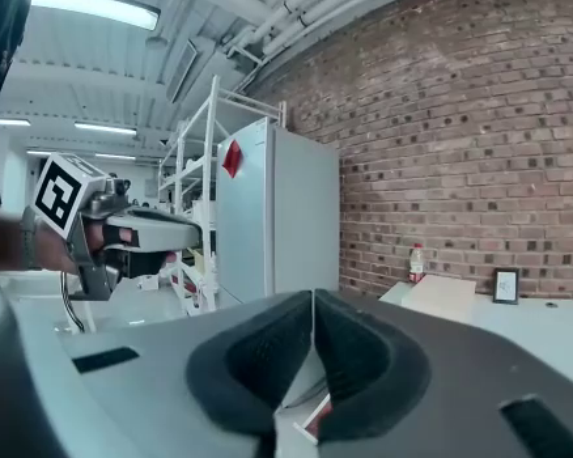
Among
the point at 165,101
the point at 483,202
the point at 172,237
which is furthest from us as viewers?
the point at 165,101

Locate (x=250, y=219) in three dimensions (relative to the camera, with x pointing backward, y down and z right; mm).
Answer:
(-888, -42, -161)

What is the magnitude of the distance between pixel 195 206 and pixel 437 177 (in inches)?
58.60

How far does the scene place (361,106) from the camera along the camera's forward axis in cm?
103.9

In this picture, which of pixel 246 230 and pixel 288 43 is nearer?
pixel 246 230

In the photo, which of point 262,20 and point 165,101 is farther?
point 165,101

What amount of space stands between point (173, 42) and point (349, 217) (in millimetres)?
2627

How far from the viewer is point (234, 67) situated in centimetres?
168.0

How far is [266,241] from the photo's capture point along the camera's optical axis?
0.824 m

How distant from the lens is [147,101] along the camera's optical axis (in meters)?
2.663

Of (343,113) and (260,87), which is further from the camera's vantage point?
(260,87)

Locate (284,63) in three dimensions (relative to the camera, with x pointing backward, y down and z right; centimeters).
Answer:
(-156.5, -162.3, -6.7)

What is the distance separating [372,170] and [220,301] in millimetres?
1233

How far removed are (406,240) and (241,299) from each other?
35.71 inches

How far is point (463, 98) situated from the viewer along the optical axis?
602mm

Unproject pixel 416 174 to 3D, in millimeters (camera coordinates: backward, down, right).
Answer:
(-860, -265, 667)

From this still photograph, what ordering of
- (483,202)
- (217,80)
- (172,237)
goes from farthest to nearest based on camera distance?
(217,80)
(483,202)
(172,237)

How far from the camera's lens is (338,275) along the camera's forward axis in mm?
1218

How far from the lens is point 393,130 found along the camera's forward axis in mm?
917

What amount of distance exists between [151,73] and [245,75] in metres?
1.512

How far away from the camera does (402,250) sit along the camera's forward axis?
967 mm

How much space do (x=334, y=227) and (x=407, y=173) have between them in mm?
514

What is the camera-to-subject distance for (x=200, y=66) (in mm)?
1679
